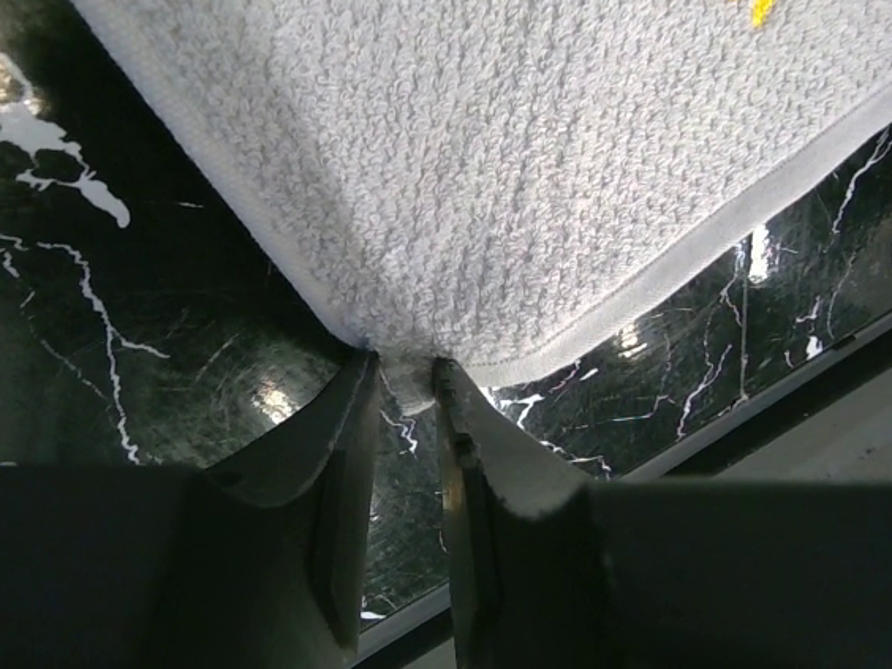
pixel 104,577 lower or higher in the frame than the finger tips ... lower
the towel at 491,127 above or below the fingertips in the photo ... above
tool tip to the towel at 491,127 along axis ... 0.020 m
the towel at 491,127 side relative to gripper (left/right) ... right
